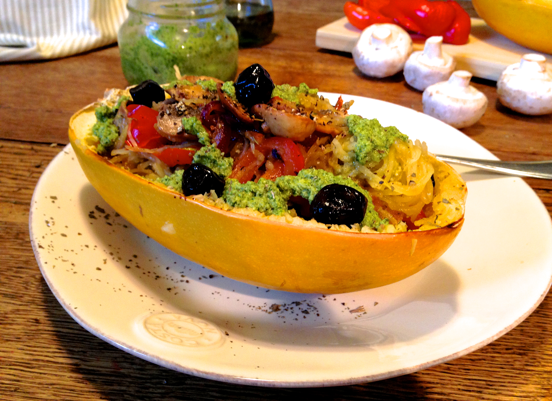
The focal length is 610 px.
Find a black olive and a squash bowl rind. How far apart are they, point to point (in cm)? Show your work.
Black olive: pixel (338, 205), depth ≈ 27.0 cm
Squash bowl rind: pixel (259, 236), depth ≈ 27.6 cm
Offset in the image plane ≈ 3.8 cm
Depth offset = 27.6 − 27.0 = 0.6 cm
Total distance = √(offset in the image plane² + depth offset²) = √(3.8² + 0.6²) = 3.8 cm
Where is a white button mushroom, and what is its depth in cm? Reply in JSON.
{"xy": [455, 101], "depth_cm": 46.0}
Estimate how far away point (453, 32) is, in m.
0.615
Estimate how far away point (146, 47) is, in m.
0.473
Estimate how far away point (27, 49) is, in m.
0.610
